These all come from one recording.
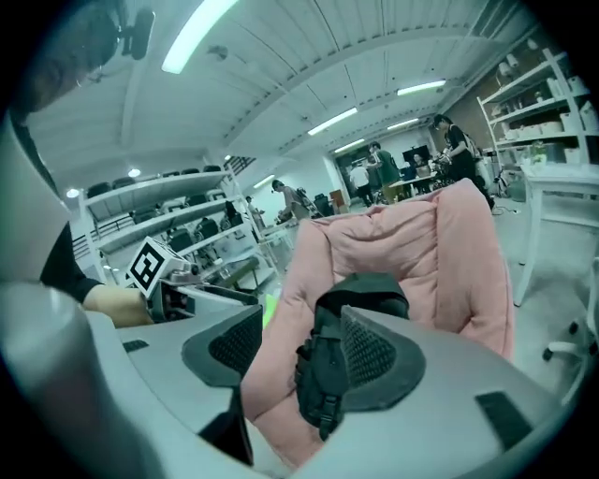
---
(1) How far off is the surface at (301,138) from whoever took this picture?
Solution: ~3.64 meters
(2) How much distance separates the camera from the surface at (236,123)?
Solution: ~2.18 meters
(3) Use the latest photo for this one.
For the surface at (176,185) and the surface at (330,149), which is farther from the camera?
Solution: the surface at (330,149)
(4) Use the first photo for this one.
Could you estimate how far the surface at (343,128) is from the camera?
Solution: ~3.87 meters
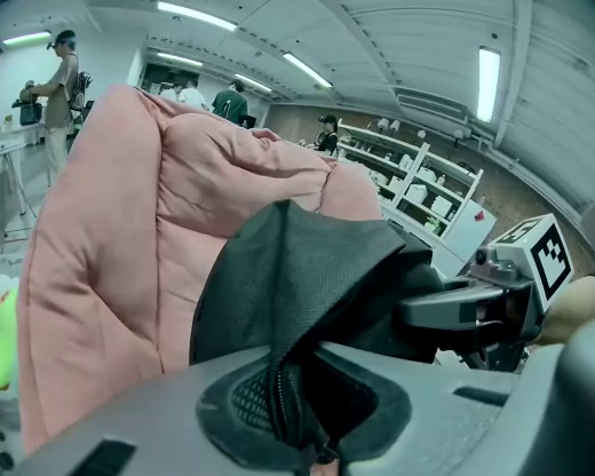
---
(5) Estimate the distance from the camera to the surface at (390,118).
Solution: ~3.06 meters
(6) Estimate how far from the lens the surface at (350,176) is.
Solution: ~0.46 meters
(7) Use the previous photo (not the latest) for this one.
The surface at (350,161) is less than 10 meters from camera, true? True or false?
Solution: true
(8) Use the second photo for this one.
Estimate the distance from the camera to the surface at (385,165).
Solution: ~3.12 meters
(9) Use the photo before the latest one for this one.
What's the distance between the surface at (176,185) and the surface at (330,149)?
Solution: ~5.15 meters
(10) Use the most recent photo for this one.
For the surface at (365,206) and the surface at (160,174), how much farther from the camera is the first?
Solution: ~0.19 meters
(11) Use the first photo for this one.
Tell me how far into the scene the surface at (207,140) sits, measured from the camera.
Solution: ~2.18 meters
